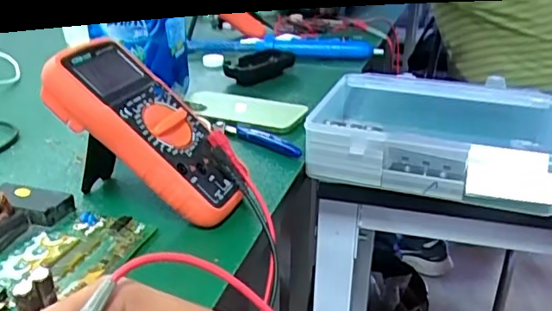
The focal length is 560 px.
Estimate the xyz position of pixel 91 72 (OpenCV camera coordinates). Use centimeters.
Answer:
(-14.0, -6.3, 42.8)

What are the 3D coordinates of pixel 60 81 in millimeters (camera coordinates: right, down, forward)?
(-157, -54, 409)

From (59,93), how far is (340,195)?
10.06 inches

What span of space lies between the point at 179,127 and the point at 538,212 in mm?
305

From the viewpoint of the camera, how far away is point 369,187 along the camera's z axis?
0.511 m

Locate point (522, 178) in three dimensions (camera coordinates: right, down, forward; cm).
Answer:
(23.2, 2.2, 52.9)

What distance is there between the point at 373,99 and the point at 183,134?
27.4 cm

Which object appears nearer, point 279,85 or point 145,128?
point 145,128

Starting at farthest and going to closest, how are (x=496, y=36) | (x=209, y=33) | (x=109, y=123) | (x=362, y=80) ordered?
1. (x=209, y=33)
2. (x=496, y=36)
3. (x=362, y=80)
4. (x=109, y=123)

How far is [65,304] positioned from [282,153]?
33.4 centimetres

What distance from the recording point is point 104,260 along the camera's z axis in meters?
0.382

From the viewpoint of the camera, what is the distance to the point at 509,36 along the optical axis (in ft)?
3.407

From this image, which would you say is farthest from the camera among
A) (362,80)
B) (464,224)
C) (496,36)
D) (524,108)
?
(496,36)

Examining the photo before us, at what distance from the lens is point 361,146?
499 mm

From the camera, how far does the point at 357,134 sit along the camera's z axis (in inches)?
19.82

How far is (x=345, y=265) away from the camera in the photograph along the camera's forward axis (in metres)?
0.586

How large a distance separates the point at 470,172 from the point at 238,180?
0.704 ft

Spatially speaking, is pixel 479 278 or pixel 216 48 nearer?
pixel 216 48

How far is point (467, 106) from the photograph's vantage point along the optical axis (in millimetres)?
625

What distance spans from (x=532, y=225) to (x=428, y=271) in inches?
45.49

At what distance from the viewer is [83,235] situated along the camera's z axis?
41.2 centimetres

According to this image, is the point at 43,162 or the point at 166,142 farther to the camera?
the point at 43,162

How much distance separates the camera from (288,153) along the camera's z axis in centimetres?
54.0
